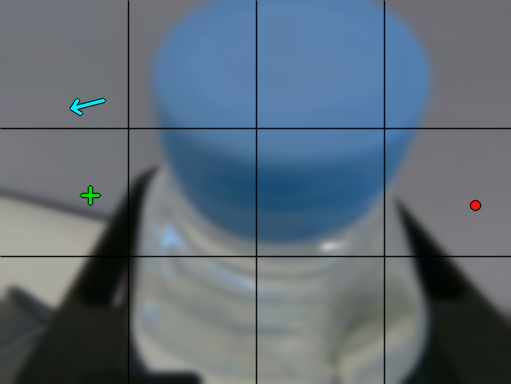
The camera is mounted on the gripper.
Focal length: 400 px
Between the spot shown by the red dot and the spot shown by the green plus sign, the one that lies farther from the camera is the spot shown by the green plus sign.
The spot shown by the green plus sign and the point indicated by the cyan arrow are 0.106m apart.
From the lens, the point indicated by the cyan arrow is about 0.296m away.
